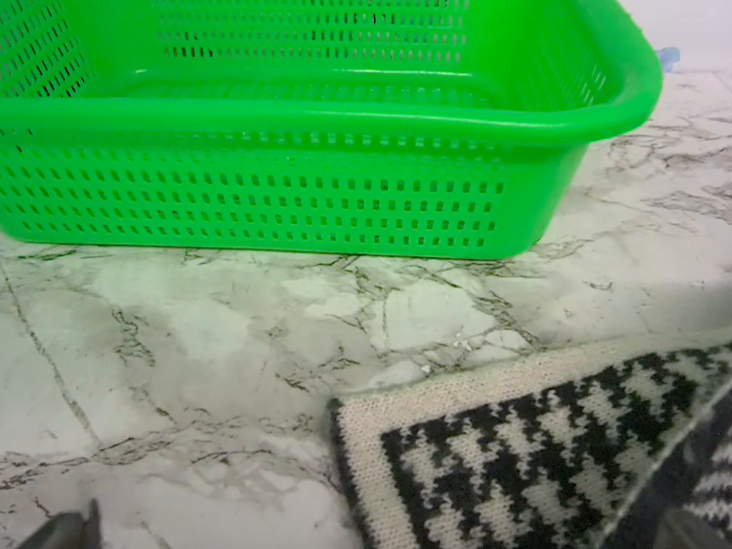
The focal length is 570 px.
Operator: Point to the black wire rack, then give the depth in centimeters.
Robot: I don't see a black wire rack.
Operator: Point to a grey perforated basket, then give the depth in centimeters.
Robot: There isn't a grey perforated basket in this view.
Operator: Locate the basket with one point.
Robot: (245, 120)
